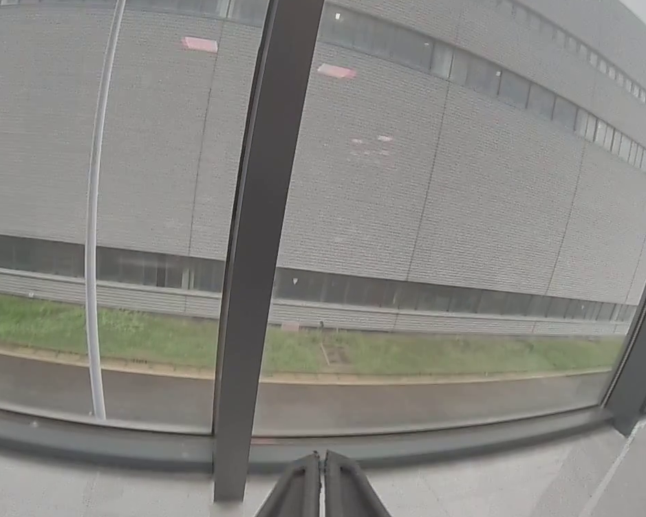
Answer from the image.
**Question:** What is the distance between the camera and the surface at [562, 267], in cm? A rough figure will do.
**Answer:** 96cm

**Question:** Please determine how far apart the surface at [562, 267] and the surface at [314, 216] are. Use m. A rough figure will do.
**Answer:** 0.78m

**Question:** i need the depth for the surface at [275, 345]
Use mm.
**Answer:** 788mm

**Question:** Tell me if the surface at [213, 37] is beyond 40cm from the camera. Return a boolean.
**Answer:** true

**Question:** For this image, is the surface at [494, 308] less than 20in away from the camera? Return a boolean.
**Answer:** false

